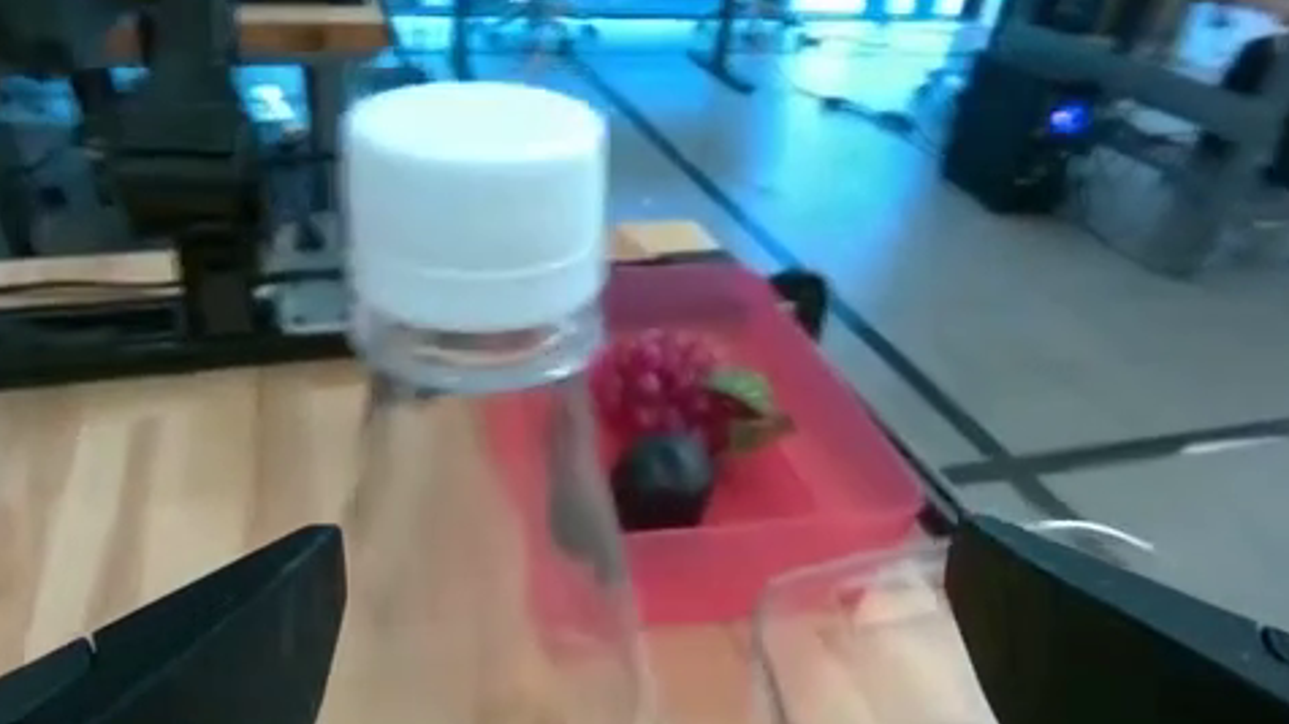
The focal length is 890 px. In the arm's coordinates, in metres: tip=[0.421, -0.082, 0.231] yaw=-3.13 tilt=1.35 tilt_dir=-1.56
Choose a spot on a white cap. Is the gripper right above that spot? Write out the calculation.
White cap: at (478, 210)
Spot straight below the gripper: below the picture
Gap right in the picture ≈ -0.022 m
Gap up in the picture ≈ 0.006 m
Picture right, in the arm's axes = (cos(yaw), sin(yaw)) = (cos(-3.13), sin(-3.13)) = (-1.000, -0.012)
Picture up, in the arm's axes = (-sin(yaw), cos(yaw)) = (0.012, -1.000)
Move = gap right × picture right + gap up × picture up = -0.022 × (-1.000, -0.012) + 0.006 × (0.012, -1.000) = (0.022, -0.006) m
Target = tip + move = (0.421, -0.082) + (0.022, -0.006) = (0.443, -0.088) m
Length of the move = √(0.022² + (-0.006)²) = 0.023 m
Lined up (within 0.02 m)? 0.023 ≥ 0.02, so no
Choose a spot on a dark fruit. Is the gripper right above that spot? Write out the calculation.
Dark fruit: at (666, 470)
Spot straight below the gripper: below the picture
Gap right in the picture ≈ 0.034 m
Gap up in the picture ≈ 0.274 m
Picture right, in the arm's axes = (cos(yaw), sin(yaw)) = (cos(-3.13), sin(-3.13)) = (-1.000, -0.012)
Picture up, in the arm's axes = (-sin(yaw), cos(yaw)) = (0.012, -1.000)
Move = gap right × picture right + gap up × picture up = 0.034 × (-1.000, -0.012) + 0.274 × (0.012, -1.000) = (-0.031, -0.274) m
Target = tip + move = (0.421, -0.082) + (-0.031, -0.274) = (0.390, -0.356) m
Length of the move = √((-0.031)² + (-0.274)²) = 0.276 m
Lined up (within 0.02 m)? 0.276 ≥ 0.02, so no
